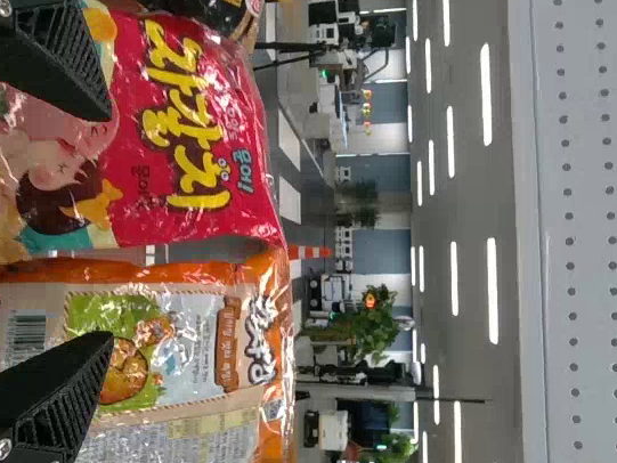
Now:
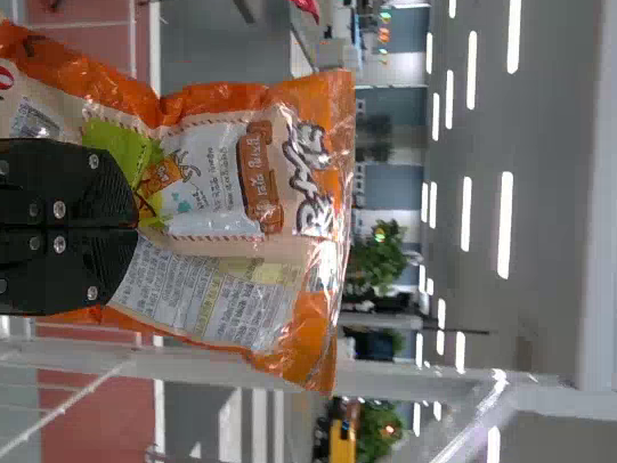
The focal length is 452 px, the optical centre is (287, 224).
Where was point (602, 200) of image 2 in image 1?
[529, 369]
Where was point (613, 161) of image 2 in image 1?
[534, 339]
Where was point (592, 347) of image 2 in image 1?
out of view
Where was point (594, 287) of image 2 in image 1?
[530, 438]
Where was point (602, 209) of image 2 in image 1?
[530, 376]
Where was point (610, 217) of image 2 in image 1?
[536, 382]
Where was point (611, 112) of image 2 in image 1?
[530, 303]
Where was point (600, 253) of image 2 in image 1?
[531, 411]
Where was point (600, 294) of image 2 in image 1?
[534, 443]
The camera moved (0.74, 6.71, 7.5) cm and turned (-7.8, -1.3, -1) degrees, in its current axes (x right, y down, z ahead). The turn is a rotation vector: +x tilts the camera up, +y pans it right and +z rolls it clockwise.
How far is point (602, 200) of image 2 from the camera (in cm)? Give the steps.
Match in image 1: (529, 369)
Lens distortion: small
Without the rotation = (529, 369) rotated by (7.8, 1.3, 1) degrees = (532, 309)
Disparity in y = 309 - 200 = 109 px
Pixels from centre = 309 - 224 = 85 px
Depth = (focal length · move down - pixels from centre · move ahead) / disparity = (452 · 6.71 - 85 · 7.5) / 109 = (3032.92 - 637.5) / 109 = 2395.42 / 109 = 22.0 cm
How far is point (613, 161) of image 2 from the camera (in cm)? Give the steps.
Match in image 1: (534, 339)
Lens distortion: small
Without the rotation = (534, 339) rotated by (7.8, 1.3, 1) degrees = (539, 281)
Disparity in y = 281 - 161 = 120 px
Pixels from centre = 281 - 224 = 57 px
Depth = (focal length · move down - pixels from centre · move ahead) / disparity = (452 · 6.71 - 57 · 7.5) / 120 = (3032.92 - 427.5) / 120 = 2605.42 / 120 = 21.7 cm
